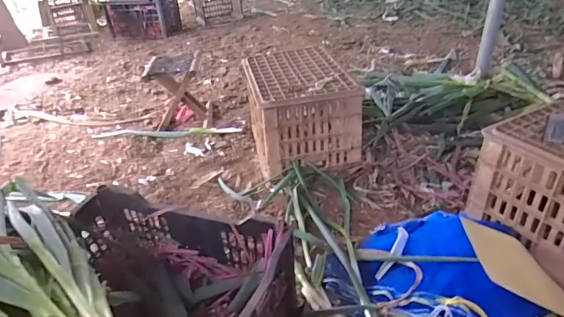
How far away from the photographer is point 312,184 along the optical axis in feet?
4.225

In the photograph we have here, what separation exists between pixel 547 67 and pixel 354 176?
1.496 meters

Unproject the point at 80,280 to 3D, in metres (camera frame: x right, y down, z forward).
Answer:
(-0.331, 0.200, 0.662)

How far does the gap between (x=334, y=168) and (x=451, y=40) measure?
160.0 centimetres

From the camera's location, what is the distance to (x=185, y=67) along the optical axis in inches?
64.65

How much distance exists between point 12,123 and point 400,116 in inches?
69.43

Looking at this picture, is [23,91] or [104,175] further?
[23,91]

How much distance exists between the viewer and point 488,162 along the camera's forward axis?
94.4 centimetres

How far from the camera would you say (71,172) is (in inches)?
58.97

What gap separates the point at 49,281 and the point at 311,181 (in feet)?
2.684

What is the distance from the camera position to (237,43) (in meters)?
2.670

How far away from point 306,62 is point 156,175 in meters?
0.673

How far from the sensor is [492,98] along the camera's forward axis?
1.659 metres

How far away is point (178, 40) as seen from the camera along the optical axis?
2774mm

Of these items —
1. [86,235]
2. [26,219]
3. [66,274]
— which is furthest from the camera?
[86,235]

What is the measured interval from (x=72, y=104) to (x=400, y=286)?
5.999ft

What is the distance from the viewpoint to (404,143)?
144.5 cm

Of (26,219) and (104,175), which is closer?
(26,219)

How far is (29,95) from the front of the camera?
215.1 centimetres

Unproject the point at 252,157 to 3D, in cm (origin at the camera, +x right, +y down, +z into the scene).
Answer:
(-10.9, -0.4, 147.3)

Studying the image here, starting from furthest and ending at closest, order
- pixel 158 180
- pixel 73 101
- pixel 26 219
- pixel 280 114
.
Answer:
pixel 73 101, pixel 158 180, pixel 280 114, pixel 26 219

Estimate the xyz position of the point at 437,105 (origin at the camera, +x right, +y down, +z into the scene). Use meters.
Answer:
(0.610, -0.206, 1.535)
